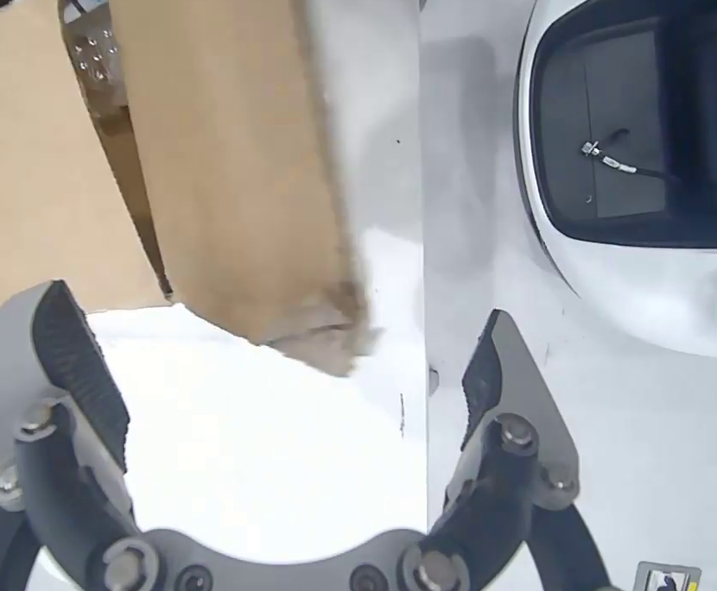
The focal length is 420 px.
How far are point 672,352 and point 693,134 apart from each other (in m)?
0.43

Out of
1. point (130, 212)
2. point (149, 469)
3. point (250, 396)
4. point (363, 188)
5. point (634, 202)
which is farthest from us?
point (634, 202)

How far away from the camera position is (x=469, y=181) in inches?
32.96

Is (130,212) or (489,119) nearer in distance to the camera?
(130,212)

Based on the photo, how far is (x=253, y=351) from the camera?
349 millimetres

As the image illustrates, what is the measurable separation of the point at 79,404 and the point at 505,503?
0.09m

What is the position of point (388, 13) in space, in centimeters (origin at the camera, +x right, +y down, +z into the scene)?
(1.9, -17.8, 26.2)

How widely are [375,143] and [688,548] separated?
106.5 cm

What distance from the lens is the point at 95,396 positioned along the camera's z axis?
0.09 metres

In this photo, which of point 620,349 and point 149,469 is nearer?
point 149,469

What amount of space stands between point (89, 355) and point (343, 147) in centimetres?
23.5

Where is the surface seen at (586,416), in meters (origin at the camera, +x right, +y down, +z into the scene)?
(0.453, 0.241, 0.892)

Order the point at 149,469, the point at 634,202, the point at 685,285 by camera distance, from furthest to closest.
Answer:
1. the point at 634,202
2. the point at 685,285
3. the point at 149,469

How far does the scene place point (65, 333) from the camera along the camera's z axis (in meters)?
0.09

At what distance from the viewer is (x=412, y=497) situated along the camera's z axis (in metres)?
0.34

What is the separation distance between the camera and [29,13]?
126 millimetres

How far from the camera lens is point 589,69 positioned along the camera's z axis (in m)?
0.57

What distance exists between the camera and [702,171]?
55.7 cm

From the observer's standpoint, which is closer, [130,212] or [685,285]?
[130,212]

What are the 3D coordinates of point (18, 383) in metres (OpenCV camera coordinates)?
(-0.069, 0.018, 0.073)

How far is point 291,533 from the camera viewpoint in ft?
1.26

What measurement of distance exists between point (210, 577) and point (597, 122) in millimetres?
673

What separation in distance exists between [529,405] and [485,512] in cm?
3.6
